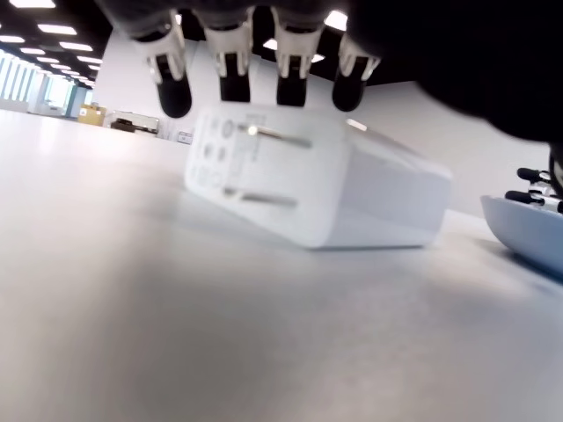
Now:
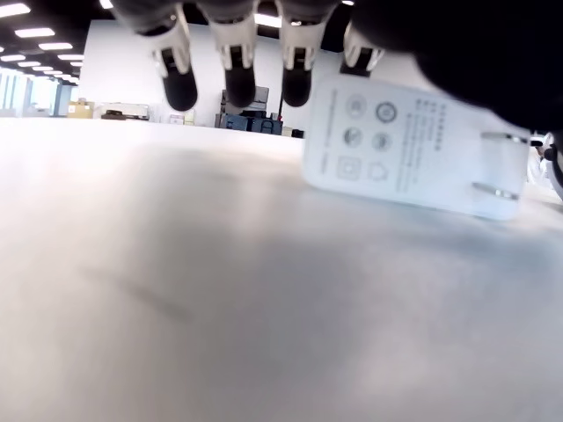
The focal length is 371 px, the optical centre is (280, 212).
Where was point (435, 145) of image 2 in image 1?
[258, 158]
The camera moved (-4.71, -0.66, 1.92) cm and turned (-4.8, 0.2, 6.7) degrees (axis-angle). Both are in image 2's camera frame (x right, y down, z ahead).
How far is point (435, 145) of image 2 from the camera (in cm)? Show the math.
Match in image 1: (258, 158)
Lens distortion: too large to triangulate
Estimated depth ≈ 8.3 cm
